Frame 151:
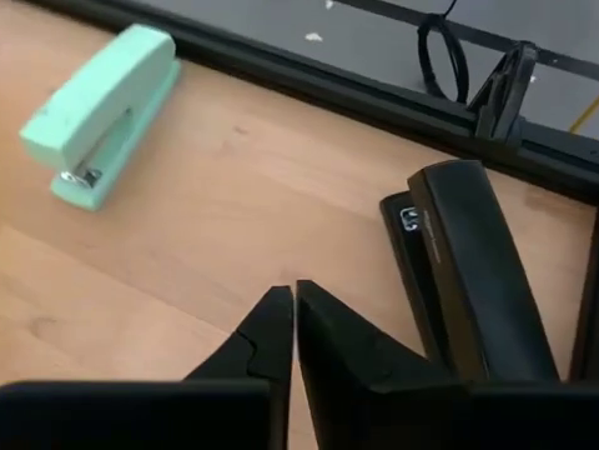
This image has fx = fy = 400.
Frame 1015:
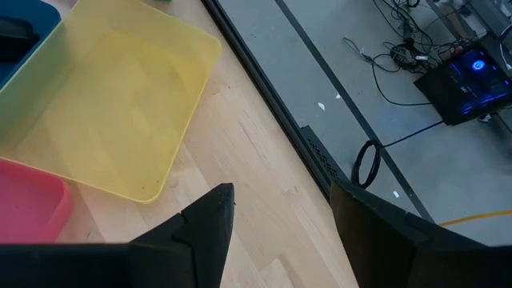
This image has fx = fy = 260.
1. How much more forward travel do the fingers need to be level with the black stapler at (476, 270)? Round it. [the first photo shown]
~6 centimetres
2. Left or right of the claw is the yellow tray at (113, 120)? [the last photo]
Left
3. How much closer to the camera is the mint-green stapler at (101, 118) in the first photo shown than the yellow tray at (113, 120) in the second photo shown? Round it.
13 centimetres
